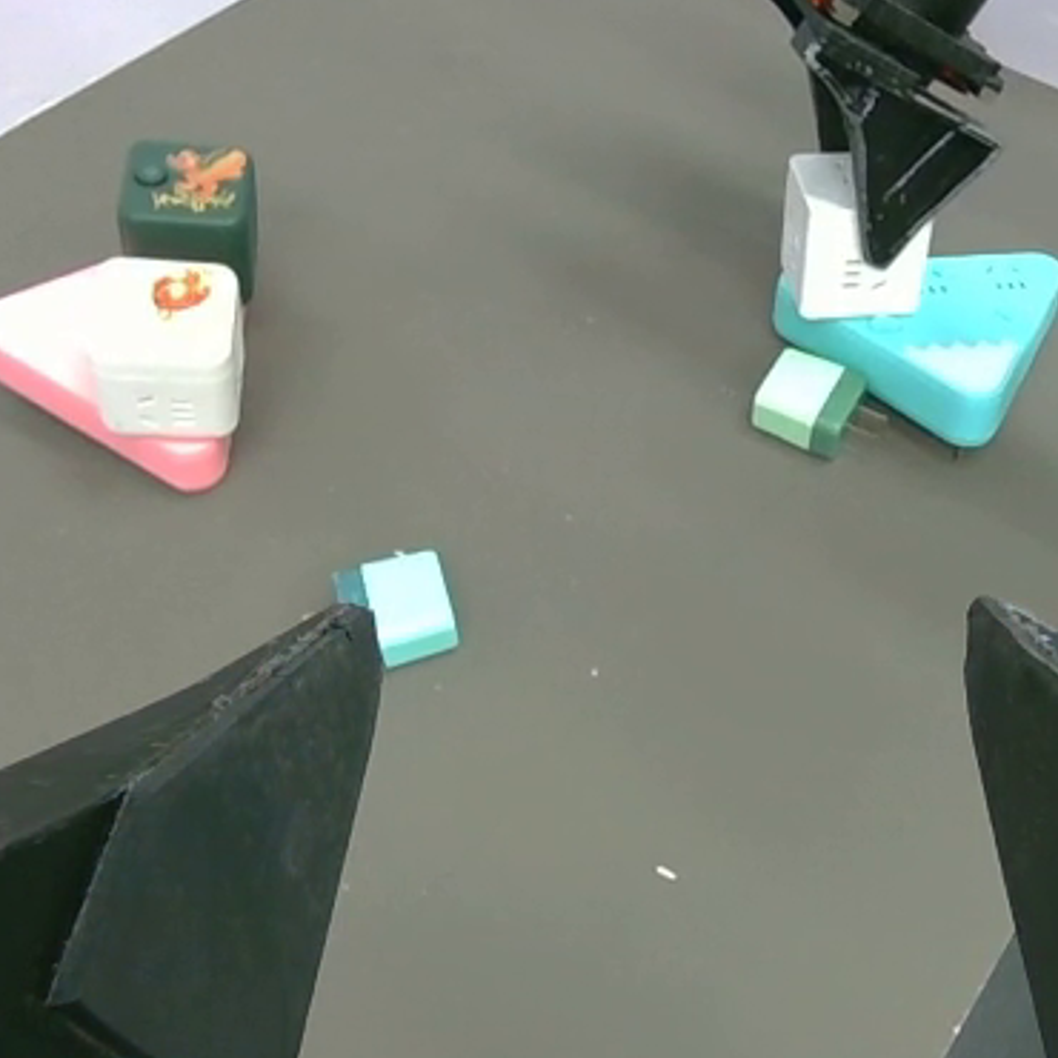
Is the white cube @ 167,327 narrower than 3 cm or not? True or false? False
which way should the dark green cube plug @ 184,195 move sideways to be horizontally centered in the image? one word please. Right
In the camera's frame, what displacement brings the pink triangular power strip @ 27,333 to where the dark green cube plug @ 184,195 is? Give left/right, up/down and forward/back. 7.3 cm to the right, 6.3 cm up, 0.1 cm forward
